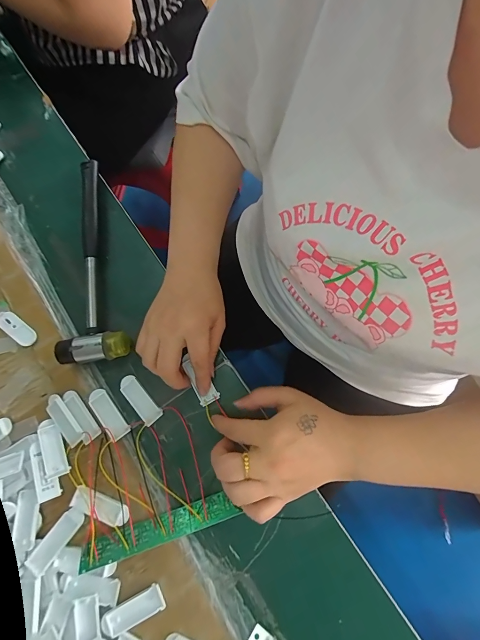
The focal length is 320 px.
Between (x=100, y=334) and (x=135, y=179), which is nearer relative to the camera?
(x=100, y=334)

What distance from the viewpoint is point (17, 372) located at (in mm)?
347

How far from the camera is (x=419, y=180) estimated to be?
0.198 m

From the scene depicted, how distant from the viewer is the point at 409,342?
245 mm

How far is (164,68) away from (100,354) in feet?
1.765

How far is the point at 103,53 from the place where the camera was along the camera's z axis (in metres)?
0.493

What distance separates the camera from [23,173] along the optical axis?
41.6 centimetres

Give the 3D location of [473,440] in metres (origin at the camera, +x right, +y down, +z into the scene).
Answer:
(0.220, 0.114, 0.297)

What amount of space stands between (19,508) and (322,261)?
0.368m

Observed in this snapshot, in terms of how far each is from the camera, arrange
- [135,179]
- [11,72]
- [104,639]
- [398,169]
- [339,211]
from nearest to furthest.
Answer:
[398,169]
[339,211]
[104,639]
[11,72]
[135,179]

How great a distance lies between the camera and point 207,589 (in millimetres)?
294

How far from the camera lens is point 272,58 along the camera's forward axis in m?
0.216

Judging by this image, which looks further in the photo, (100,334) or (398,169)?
(100,334)

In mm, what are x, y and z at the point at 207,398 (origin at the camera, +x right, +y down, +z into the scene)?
(-34, 83, 332)

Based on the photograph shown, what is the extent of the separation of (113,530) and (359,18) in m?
0.431

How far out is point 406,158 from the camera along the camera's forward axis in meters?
0.198

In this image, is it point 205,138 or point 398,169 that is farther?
point 205,138

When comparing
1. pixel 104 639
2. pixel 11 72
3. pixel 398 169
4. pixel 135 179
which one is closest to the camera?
pixel 398 169

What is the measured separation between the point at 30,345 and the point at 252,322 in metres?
0.507

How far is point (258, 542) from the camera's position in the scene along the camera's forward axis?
304 millimetres

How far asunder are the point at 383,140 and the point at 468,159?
2.11 inches

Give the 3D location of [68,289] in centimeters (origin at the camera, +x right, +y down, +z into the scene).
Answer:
(-20.5, -3.6, 37.8)

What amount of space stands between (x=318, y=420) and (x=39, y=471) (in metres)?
0.276
